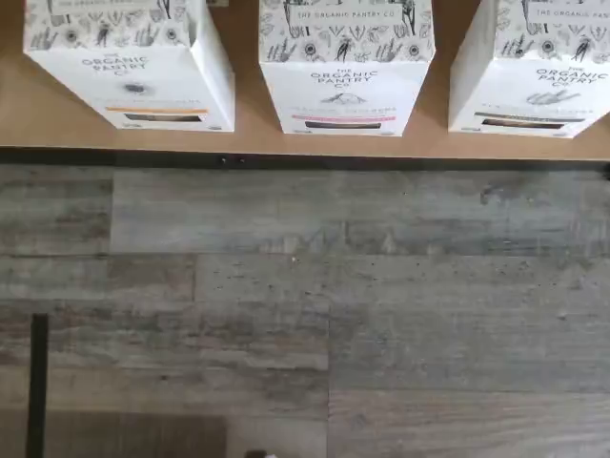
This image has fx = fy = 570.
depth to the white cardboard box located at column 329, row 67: 16in
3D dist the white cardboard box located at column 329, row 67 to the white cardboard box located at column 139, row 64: 6in
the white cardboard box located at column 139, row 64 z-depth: 17in
